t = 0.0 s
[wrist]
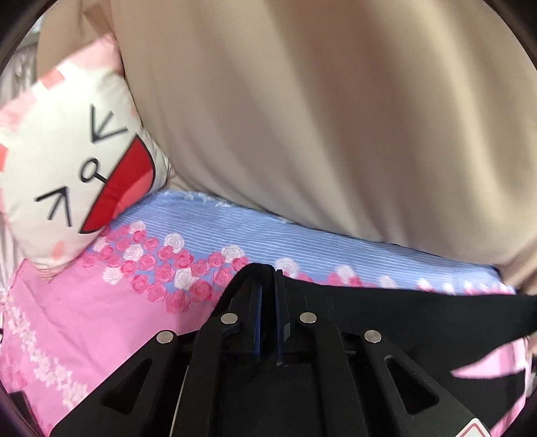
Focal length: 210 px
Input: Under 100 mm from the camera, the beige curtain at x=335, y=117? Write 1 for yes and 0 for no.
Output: 0
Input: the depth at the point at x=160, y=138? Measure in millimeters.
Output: It's roughly 318 mm from the lens.
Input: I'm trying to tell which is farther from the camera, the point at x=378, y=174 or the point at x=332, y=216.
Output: The point at x=332, y=216 is further.
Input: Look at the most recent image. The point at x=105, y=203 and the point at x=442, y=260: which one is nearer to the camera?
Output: The point at x=105, y=203 is nearer.
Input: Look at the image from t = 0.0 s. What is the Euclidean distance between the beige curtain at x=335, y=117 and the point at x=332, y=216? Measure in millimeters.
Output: They're about 180 mm apart.
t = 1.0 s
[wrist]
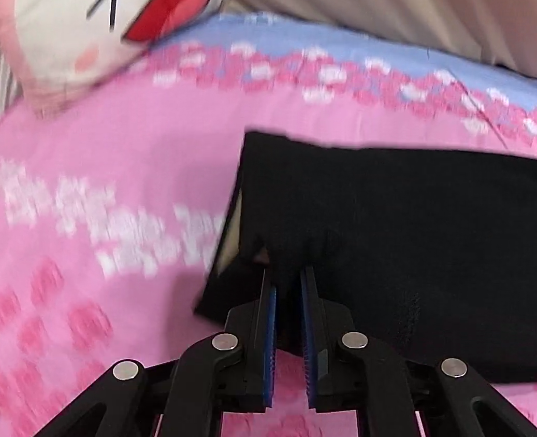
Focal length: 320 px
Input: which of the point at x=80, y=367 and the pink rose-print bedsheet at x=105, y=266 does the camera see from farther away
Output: It's the pink rose-print bedsheet at x=105, y=266.
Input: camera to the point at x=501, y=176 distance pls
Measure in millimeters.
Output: Depth: 245 mm.
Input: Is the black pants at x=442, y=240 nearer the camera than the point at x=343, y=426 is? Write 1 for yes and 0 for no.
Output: 0
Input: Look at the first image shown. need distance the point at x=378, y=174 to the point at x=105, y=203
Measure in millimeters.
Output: I get 422 mm.
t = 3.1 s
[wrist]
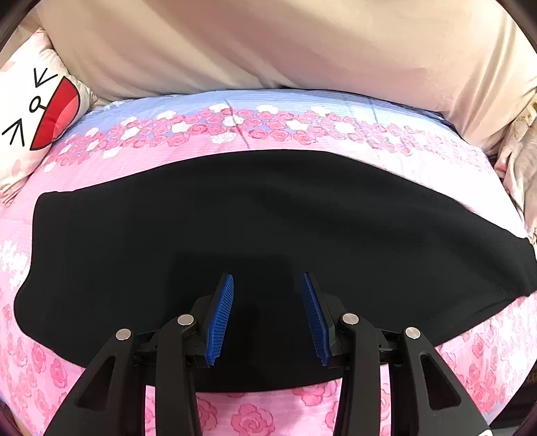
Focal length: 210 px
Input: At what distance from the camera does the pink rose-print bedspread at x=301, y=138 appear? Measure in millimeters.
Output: I'd say 310 mm.
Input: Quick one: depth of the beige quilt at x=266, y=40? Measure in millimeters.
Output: I'd estimate 281 mm.
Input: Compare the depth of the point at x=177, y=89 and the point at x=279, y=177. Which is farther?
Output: The point at x=177, y=89 is the farther one.
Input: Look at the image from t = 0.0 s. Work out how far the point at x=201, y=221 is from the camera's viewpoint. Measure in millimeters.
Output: About 376 mm.
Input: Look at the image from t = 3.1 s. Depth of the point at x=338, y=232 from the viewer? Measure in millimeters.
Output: Somewhere near 193 mm.
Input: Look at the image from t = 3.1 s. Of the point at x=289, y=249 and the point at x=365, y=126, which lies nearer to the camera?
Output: The point at x=289, y=249, by the look of it.
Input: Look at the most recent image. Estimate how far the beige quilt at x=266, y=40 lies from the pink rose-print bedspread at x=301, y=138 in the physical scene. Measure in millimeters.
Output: I'd say 199 mm.
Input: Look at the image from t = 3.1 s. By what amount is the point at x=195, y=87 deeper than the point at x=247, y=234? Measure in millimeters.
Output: It's 208 mm farther away.
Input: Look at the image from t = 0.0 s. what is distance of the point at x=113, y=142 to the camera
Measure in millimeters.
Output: Around 242 mm.
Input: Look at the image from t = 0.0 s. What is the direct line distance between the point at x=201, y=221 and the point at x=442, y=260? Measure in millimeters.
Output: That's roughly 562 mm.
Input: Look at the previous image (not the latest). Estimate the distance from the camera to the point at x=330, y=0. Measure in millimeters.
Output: 412 mm from the camera.
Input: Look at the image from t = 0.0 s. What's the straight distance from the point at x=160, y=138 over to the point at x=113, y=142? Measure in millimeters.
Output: About 95 mm apart.
